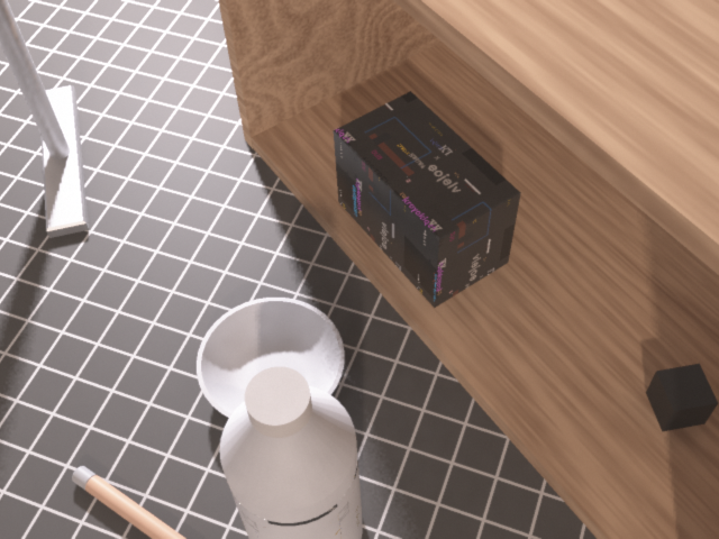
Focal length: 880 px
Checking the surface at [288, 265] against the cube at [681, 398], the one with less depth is the cube at [681, 398].
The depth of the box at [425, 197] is 57.0 cm.
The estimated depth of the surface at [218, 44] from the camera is 80.5 cm.
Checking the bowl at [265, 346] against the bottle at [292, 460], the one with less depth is the bottle.
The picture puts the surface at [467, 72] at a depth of 75.4 cm.
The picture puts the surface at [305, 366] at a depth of 59.8 cm.
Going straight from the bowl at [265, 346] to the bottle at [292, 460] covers 20.4 cm.
